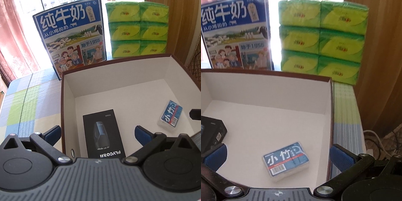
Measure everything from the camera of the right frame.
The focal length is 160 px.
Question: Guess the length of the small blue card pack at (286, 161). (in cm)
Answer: 7.9 cm

